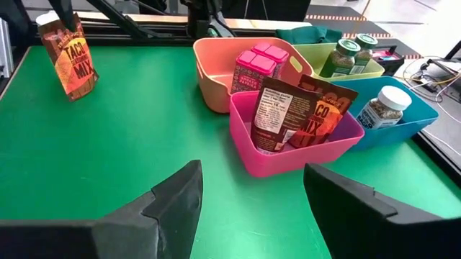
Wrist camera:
forward TCP travel left to the white-capped jar ... 0.255 metres
end effector to the magenta tray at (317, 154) axial ... 0.209 metres
